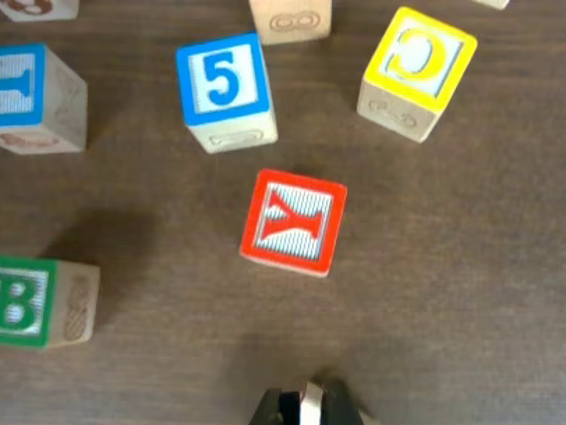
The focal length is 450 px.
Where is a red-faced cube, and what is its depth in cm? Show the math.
Position in the image: (290, 232)
Endpoints: (283, 267), (303, 177)
Size in the image = sqrt((303 - 283)^2 + (267 - 177)^2) = 92 px
Actual size ≈ 3.1 cm
Distance = focal length * actual size / size in the image = 450 * 3.1 / 92 = 15.2 cm
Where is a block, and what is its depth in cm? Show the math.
Position in the image: (24, 110)
Endpoints: (25, 45), (25, 153)
Size in the image = 153 - 45 = 108 px
Actual size ≈ 4.2 cm
Distance = focal length * actual size / size in the image = 450 * 4.2 / 108 = 17.5 cm
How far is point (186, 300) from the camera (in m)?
0.181
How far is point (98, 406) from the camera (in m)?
0.179
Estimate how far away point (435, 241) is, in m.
0.177
